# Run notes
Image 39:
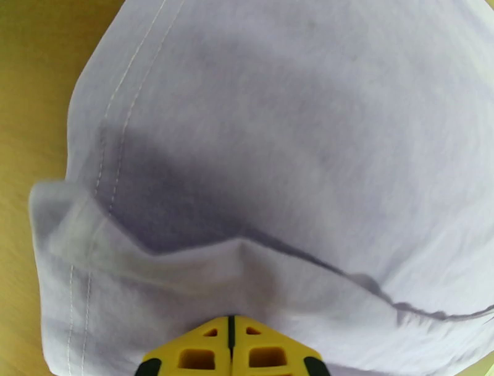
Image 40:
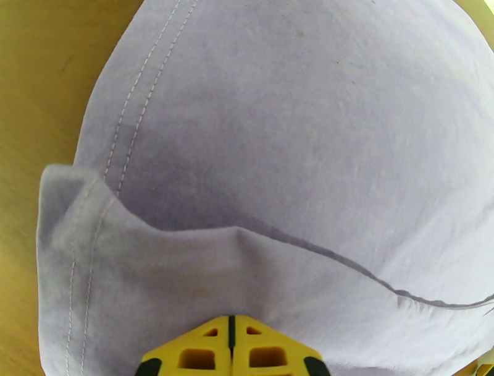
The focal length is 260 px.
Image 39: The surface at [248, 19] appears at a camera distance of 3 inches.
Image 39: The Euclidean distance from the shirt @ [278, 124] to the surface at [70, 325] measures 4 inches.
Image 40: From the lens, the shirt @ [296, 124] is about 3 inches away.
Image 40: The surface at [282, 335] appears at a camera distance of 3 inches.
